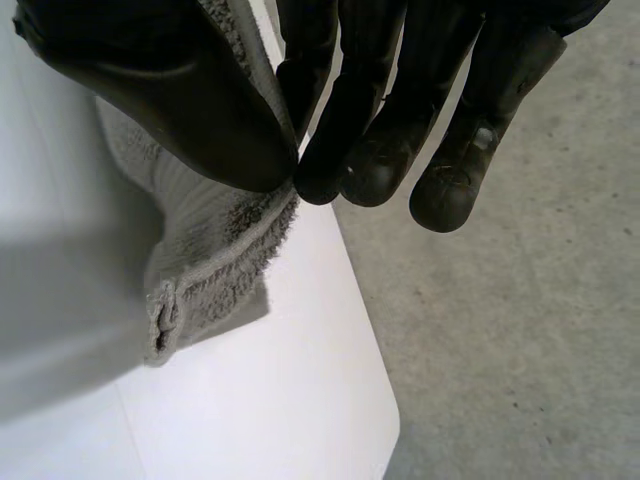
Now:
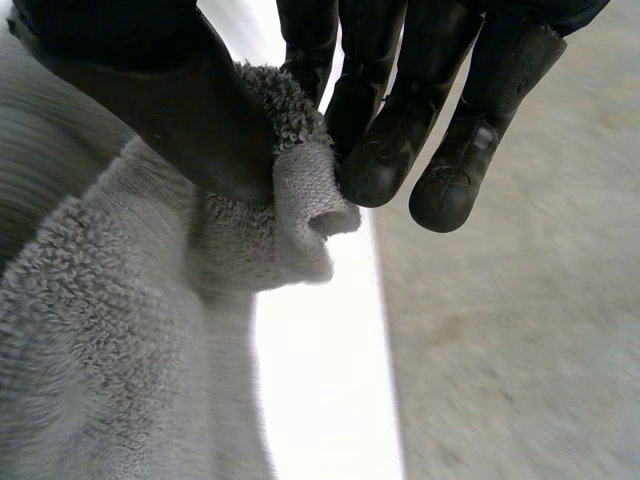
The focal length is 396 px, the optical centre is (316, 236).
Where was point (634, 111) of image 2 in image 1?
out of view
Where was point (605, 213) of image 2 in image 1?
out of view
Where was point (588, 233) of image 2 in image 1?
out of view
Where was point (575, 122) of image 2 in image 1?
out of view
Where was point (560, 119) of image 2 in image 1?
out of view
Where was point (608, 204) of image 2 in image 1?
out of view
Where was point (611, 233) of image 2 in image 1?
out of view
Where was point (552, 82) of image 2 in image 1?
out of view
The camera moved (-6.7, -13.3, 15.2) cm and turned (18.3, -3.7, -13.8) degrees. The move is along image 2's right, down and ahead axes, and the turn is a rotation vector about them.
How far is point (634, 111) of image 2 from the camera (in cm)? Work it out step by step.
Same point in image 1: out of view, so can't triangulate
Depth ~ 60.3 cm
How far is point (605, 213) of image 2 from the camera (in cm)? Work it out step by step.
Same point in image 1: out of view, so can't triangulate
Depth ~ 58.1 cm
